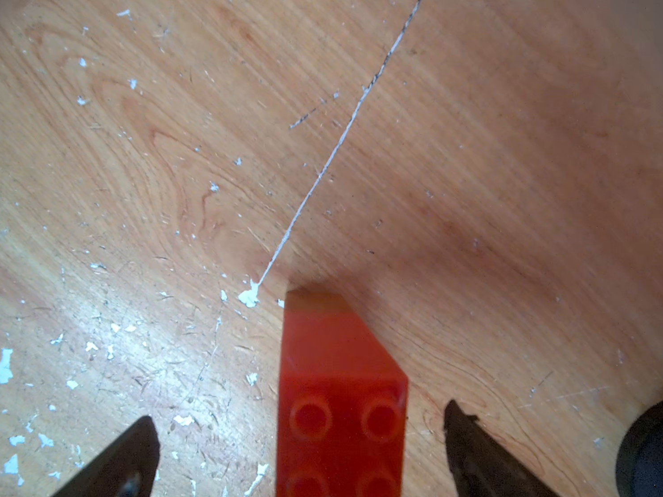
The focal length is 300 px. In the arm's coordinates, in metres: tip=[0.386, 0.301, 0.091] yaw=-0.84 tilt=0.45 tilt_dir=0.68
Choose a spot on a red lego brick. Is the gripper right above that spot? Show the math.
Red lego brick: at (342, 417)
Where the gripper would land: (303, 431)
Offset right in the picture ≈ 0.009 m
Offset up in the picture ≈ 0.015 m
Picture right, in the arm's axes = (cos(yaw), sin(yaw)) = (cos(-0.84), sin(-0.84)) = (0.667, -0.745)
Picture up, in the arm's axes = (-sin(yaw), cos(yaw)) = (0.745, 0.667)
Move = offset right · picture right + offset up · picture up = 0.009 · (0.667, -0.745) + 0.015 · (0.745, 0.667) = (0.017, 0.003) m
New position = tip + move = (0.386, 0.301) + (0.017, 0.003) = (0.403, 0.304) m
Distance to move = √(0.017² + 0.003²) = 0.017 m
Lined up (within 0.02 m)? 0.017 < 0.02, so yes
